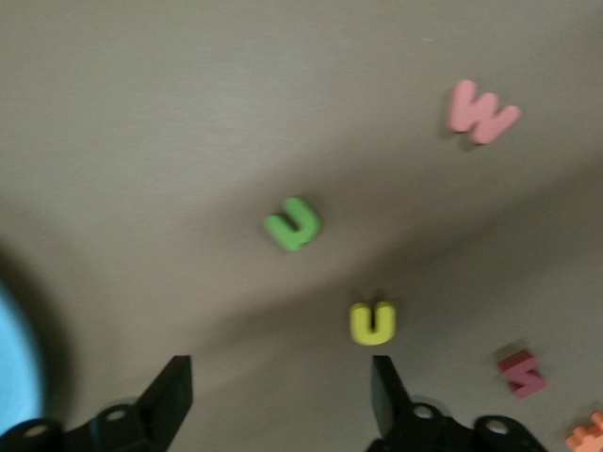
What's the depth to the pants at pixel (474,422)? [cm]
This photo doesn't show any pants.
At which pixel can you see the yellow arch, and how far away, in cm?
(372,321), 21.7 cm
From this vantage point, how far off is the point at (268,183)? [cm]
Looks like 19.9 cm.
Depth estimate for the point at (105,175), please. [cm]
Roughly 19.5 cm.
